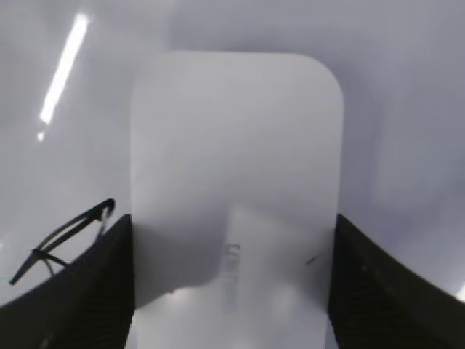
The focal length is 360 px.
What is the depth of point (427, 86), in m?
0.117
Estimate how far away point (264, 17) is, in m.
0.119
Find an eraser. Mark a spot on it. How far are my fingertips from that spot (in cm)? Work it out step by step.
Where the fingertips would meet: at (230, 235), depth ≈ 12.1 cm
Eraser: at (236, 160), depth ≈ 10.4 cm
Forward = object depth - fingertip depth = 10.4 - 12.1 = -1.7 cm
Right of the fingertips ≈ 0.2 cm
Down from the fingertips ≈ -2.6 cm
Straight-line distance = sqrt(forward^2 + right^2 + down^2) = sqrt((-1.7)^2 + 0.2^2 + (-2.6)^2) = 3.1 cm
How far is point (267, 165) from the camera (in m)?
0.104
